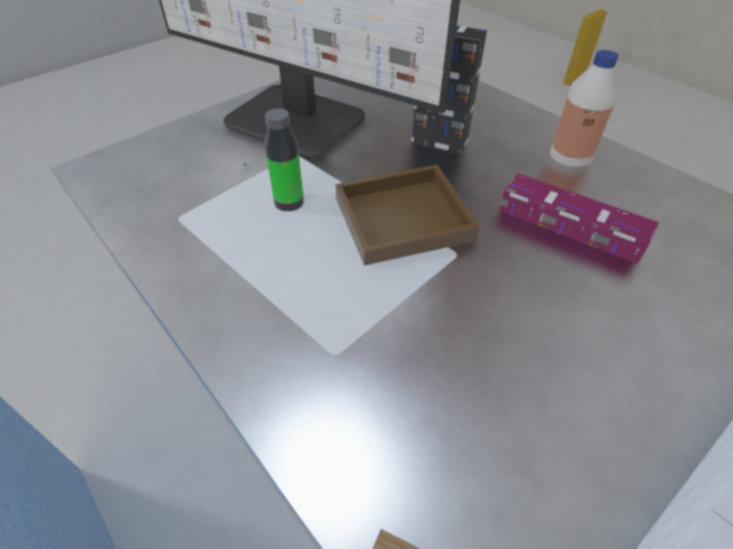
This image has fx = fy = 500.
What is the depth value of the bottle @ (283, 161)?

66.4 centimeters

Please give distance of the spot at pixel (415, 57) from the box @ (578, 217).

31.1 centimeters

What's the camera's distance to the box @ (578, 217)?

66.5 centimeters

How far does the camera sit from the monitor @ (330, 49)?

75.7 centimeters

